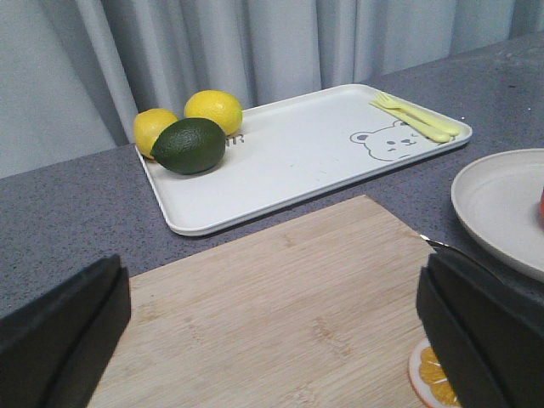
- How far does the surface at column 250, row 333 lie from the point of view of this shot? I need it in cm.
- 27.5 cm
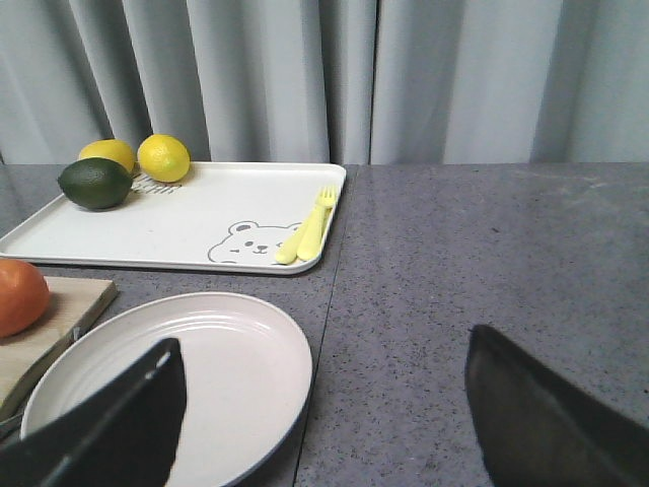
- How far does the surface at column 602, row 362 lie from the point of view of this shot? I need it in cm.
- 38.1 cm
